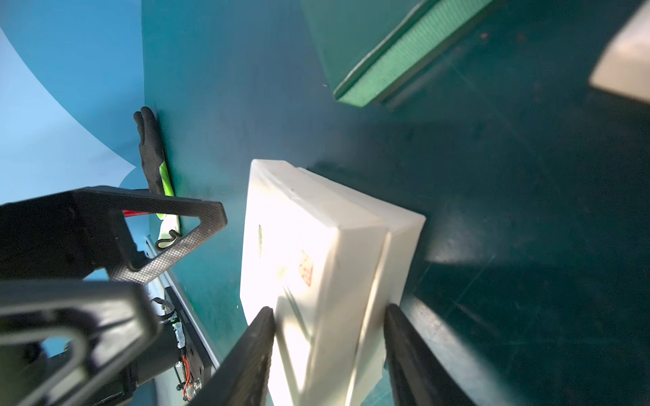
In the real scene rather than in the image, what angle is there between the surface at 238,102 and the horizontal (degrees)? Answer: 0 deg
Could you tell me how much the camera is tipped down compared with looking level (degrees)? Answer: 47 deg
